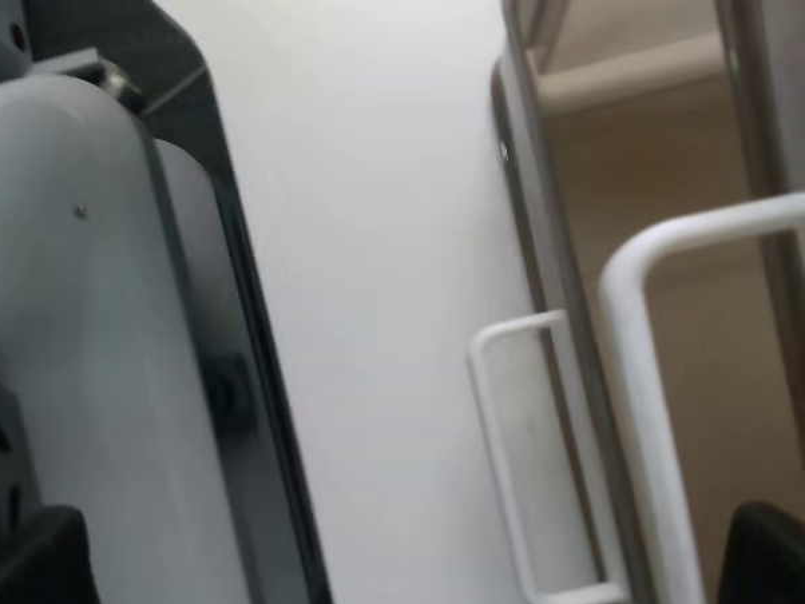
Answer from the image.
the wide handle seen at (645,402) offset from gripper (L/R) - Right 38 mm
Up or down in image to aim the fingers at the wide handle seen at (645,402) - Up
